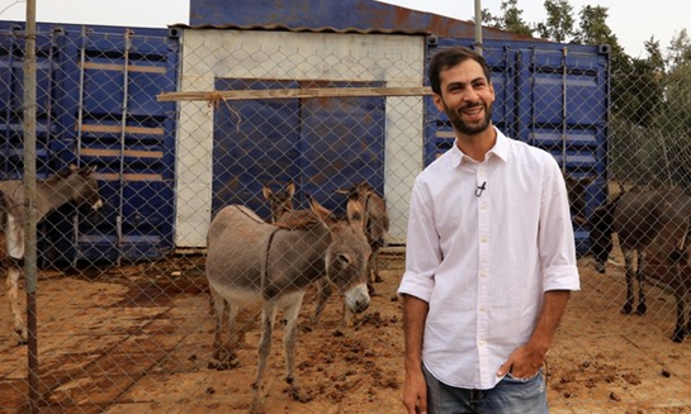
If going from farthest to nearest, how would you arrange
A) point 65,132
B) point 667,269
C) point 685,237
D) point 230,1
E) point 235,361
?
1. point 230,1
2. point 65,132
3. point 667,269
4. point 685,237
5. point 235,361

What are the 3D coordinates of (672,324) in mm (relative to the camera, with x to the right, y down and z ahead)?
(3775, 1358, 6006)

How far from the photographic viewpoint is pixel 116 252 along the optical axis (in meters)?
8.52

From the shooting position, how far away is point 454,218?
191 centimetres

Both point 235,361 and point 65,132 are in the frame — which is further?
point 65,132

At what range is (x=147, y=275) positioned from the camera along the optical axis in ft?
27.2

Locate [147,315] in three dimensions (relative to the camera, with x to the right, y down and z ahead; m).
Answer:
(-2.34, 1.29, 6.43)

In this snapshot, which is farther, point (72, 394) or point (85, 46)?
point (85, 46)

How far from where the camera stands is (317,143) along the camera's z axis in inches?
338

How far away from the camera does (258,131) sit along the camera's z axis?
8494 millimetres

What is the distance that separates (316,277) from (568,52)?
6.44 m

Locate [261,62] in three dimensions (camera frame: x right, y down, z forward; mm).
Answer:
(-1310, -2280, 8419)

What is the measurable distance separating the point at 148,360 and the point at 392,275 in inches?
171

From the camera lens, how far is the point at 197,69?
8451mm

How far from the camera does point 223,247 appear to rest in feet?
15.9

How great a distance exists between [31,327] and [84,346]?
86.5 inches

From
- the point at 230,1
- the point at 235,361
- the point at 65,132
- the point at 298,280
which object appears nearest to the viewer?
the point at 298,280

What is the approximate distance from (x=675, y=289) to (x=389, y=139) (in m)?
4.47

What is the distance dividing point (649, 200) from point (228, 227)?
491 cm

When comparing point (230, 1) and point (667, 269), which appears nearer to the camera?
point (667, 269)

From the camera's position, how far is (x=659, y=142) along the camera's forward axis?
301 inches

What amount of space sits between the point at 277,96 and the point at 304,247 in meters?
1.16

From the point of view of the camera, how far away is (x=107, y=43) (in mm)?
8406
